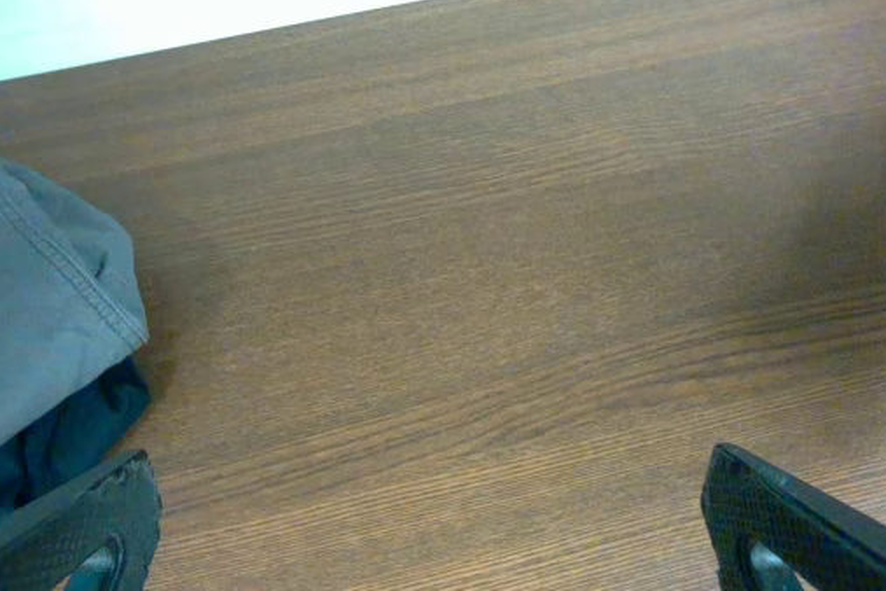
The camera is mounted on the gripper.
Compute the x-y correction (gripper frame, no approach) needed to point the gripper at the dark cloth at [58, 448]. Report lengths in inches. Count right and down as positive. -8.1, 5.8
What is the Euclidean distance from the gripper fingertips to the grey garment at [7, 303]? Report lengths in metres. 0.305
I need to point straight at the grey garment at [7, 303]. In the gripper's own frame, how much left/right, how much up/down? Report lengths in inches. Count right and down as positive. -8.9, 2.8
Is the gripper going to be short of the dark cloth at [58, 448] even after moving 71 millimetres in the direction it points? Yes
